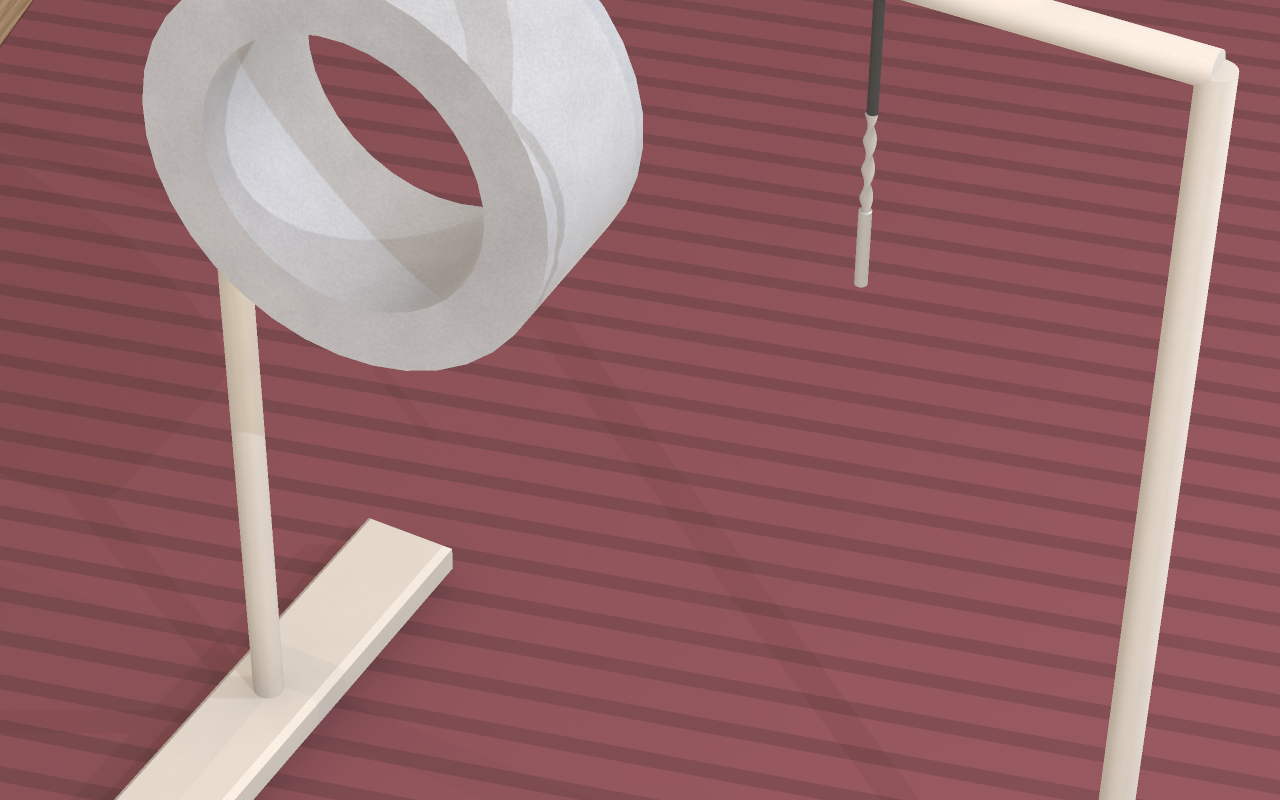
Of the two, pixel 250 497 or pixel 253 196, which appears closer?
pixel 253 196

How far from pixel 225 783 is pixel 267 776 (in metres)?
0.016

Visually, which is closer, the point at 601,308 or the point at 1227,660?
the point at 1227,660

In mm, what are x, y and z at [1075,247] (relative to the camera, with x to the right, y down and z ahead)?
(152, -53, 1214)

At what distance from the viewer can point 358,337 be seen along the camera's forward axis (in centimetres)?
84.1

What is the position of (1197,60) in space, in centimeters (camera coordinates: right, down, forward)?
(11.7, -7.1, 73.3)

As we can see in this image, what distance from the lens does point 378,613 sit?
1045 mm

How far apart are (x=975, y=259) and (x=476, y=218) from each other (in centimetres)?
38.1

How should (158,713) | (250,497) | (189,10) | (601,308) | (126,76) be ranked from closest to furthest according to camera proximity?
1. (189,10)
2. (250,497)
3. (158,713)
4. (601,308)
5. (126,76)

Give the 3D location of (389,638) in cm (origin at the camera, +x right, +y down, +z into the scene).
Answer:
(-7.5, 7.2, 105.0)

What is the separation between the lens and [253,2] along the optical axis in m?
0.793

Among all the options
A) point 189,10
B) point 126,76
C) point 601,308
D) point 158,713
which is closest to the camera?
point 189,10

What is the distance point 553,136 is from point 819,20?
54.8 centimetres

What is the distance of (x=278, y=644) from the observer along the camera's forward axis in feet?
3.303

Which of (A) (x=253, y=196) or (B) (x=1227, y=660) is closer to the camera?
(A) (x=253, y=196)

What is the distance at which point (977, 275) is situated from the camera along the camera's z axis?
1201mm

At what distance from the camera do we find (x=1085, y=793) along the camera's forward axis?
1.011 meters

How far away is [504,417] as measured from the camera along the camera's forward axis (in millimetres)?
1140

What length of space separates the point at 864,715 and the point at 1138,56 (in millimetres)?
342

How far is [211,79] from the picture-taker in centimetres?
81.3

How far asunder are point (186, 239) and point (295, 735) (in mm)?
260

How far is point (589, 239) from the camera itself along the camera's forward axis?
32.44 inches

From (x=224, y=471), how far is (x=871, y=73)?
39.7 cm
